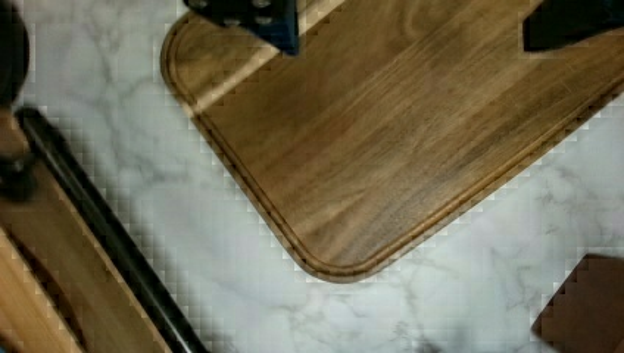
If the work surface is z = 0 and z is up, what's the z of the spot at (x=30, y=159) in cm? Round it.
9
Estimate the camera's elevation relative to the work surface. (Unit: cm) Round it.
43
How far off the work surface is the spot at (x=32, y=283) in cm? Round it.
13
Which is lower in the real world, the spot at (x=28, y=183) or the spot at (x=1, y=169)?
spot at (x=28, y=183)
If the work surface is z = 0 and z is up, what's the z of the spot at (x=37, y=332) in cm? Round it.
13
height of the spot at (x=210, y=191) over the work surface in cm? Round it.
0
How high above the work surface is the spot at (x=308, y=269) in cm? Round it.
2
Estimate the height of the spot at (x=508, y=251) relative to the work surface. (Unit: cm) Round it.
0
